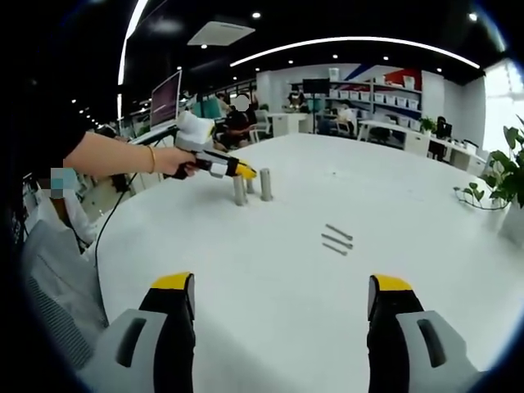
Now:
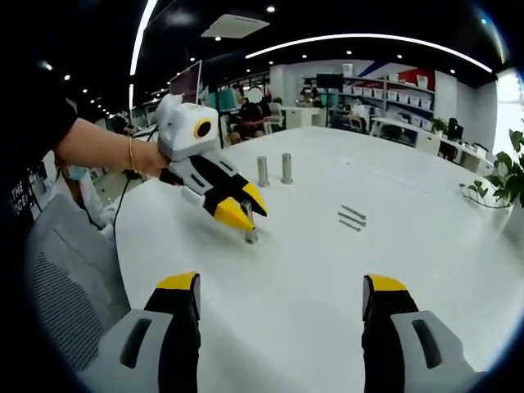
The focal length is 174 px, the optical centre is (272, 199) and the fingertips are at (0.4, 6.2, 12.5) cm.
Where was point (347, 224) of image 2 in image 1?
[332, 247]
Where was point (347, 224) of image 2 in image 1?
[332, 247]
